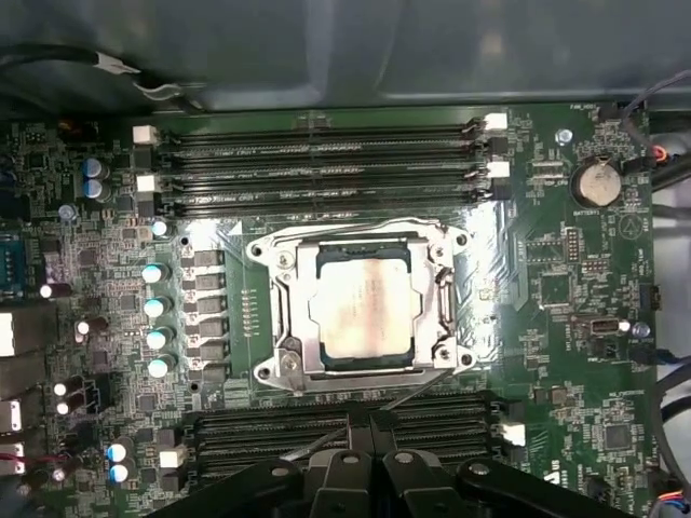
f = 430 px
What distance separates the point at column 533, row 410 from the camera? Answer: 0.204 metres.
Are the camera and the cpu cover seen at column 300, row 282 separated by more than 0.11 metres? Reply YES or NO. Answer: YES.
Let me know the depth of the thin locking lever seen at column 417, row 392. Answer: 0.199 metres.
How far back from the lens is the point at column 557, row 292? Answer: 0.203 metres.
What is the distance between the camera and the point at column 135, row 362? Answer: 0.191 metres.
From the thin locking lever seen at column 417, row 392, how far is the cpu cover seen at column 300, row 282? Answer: 0.075 metres.
